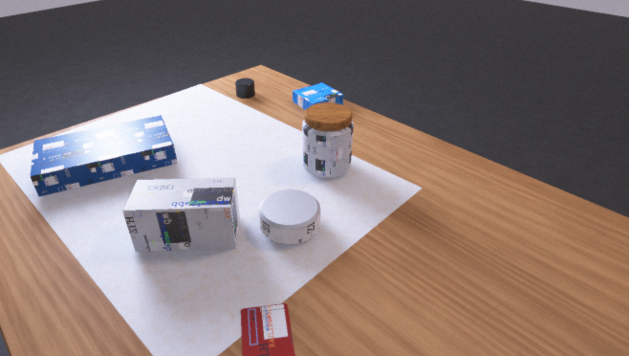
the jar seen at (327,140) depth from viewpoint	65.0 centimeters
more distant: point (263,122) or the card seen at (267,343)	Point (263,122)
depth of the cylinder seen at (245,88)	93.1 centimeters
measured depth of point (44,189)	64.7 centimeters
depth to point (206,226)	53.9 centimeters
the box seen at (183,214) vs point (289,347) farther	The box seen at (183,214)
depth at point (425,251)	56.9 centimeters
